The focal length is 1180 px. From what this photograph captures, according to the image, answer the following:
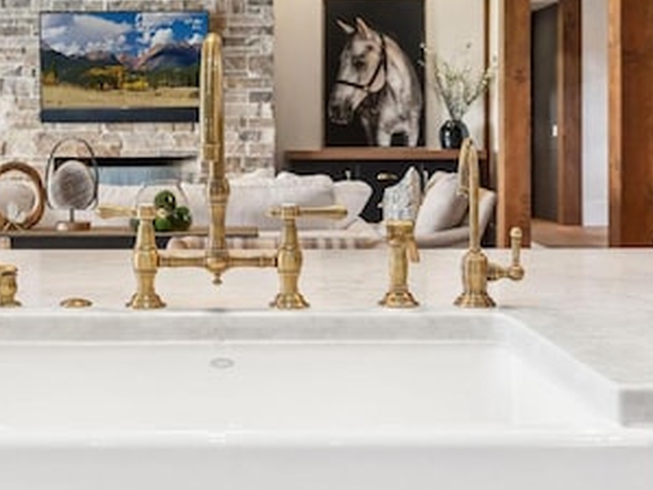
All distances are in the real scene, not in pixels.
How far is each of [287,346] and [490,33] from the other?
886 cm

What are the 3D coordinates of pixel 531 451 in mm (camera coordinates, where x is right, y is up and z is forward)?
(173, -175, 1038)

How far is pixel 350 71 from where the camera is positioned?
9.99 meters

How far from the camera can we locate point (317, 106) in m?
10.0

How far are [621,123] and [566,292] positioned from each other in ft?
17.3

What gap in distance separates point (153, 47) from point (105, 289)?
8.04 metres

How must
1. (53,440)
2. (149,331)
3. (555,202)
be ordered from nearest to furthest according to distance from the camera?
(53,440), (149,331), (555,202)

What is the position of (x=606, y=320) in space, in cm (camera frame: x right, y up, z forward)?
(34, -9, 147)

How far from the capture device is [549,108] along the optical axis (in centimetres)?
1330

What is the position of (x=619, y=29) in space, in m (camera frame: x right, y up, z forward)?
(1.65, 1.22, 6.78)

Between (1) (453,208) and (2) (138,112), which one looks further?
(2) (138,112)

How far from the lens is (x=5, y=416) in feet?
4.85

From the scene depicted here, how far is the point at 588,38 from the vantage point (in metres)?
12.5

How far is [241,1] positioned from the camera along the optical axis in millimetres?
9583

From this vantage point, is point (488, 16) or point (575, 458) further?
point (488, 16)

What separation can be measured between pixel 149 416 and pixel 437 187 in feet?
14.0

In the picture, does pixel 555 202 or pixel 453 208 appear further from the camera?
pixel 555 202

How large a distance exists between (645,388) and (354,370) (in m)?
0.49

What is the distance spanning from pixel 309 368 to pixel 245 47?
830 centimetres

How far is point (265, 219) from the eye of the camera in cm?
529

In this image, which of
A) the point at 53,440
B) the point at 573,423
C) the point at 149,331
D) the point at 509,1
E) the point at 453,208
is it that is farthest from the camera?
the point at 509,1

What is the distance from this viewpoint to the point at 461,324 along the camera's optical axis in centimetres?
152

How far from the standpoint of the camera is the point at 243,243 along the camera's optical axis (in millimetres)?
4033
